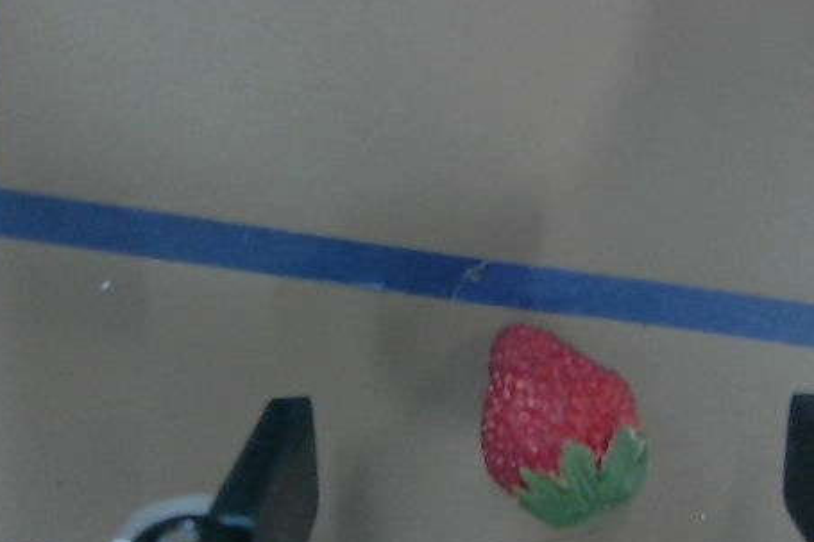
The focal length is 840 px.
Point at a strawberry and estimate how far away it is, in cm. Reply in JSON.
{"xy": [564, 446], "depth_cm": 15.8}
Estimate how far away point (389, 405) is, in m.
0.18
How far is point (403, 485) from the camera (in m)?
0.18
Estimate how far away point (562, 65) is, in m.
0.16
